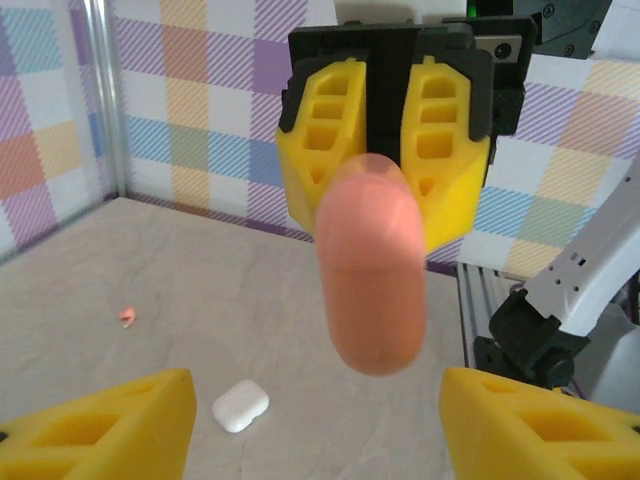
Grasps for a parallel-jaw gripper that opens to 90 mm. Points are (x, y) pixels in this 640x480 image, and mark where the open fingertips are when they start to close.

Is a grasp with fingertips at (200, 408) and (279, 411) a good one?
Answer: Yes

